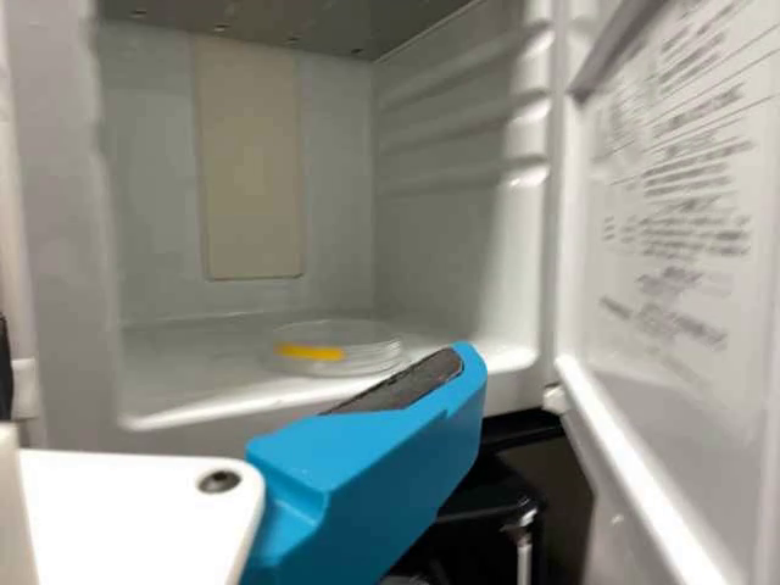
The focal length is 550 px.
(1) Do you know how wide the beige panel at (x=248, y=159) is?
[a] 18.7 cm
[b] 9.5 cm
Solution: [b] 9.5 cm
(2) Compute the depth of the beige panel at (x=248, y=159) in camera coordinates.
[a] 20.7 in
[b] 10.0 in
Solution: [a] 20.7 in
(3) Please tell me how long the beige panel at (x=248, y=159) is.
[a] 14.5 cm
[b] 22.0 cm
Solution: [b] 22.0 cm
